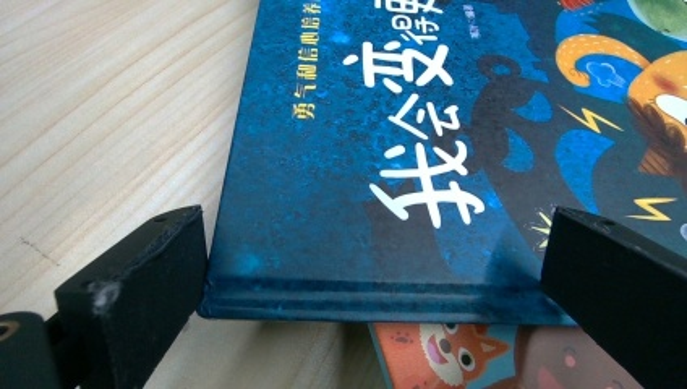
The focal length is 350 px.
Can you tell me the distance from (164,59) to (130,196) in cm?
7.7

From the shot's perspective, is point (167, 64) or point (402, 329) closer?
point (402, 329)

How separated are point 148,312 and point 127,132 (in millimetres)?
117

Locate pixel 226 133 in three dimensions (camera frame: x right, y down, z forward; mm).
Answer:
(-52, -27, 157)

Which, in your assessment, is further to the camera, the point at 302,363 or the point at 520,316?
the point at 302,363

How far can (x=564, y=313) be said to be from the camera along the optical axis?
0.089 meters

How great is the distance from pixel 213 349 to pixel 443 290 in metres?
0.079

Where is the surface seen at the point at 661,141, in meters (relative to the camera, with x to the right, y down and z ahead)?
(0.117, -0.019, 0.128)

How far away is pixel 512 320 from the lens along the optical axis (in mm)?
88

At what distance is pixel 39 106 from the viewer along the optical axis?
6.04 inches

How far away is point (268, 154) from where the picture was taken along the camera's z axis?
109 mm

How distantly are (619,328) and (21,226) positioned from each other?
0.185m

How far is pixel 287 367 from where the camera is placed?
0.117m

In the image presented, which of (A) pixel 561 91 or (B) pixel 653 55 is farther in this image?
(B) pixel 653 55

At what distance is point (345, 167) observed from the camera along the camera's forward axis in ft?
0.351

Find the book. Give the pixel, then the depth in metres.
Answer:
(389,162), 0.109 metres

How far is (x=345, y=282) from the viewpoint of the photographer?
0.294ft

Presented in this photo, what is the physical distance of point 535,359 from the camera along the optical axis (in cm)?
8.6
